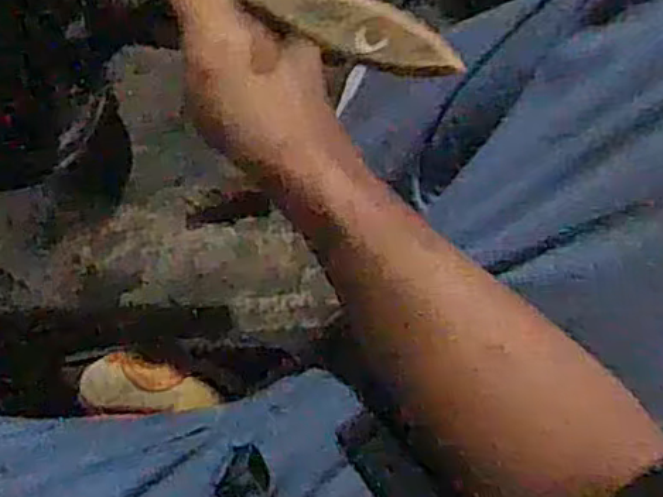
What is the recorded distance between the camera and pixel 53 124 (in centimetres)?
76.9

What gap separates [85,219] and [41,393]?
0.169 meters

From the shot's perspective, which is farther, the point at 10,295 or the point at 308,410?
the point at 10,295

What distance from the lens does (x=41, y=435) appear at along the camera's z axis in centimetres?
45.0

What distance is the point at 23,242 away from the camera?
0.775 metres

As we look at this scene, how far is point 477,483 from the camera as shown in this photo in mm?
441

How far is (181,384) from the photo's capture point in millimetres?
585

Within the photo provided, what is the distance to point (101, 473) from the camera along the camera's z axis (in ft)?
1.489

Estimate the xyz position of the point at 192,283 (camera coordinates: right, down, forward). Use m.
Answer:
(-0.135, 0.033, 0.815)

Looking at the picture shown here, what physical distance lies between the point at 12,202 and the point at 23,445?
383 mm

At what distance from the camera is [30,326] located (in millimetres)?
776

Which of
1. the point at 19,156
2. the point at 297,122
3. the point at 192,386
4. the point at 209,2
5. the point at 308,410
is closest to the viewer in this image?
the point at 209,2

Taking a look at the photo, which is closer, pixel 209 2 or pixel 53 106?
pixel 209 2

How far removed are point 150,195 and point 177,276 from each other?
82 mm

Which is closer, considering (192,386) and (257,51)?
(257,51)

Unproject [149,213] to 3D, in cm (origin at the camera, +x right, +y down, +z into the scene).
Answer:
(-17.6, -3.3, 80.3)

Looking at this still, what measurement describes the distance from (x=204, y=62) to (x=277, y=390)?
217 millimetres

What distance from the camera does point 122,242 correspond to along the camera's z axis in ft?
2.624

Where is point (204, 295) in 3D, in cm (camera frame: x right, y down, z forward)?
(-12.5, 4.6, 81.7)

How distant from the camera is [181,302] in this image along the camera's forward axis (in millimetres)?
813

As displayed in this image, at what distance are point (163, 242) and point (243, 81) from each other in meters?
0.503

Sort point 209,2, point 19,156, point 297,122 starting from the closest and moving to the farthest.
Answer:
1. point 209,2
2. point 297,122
3. point 19,156
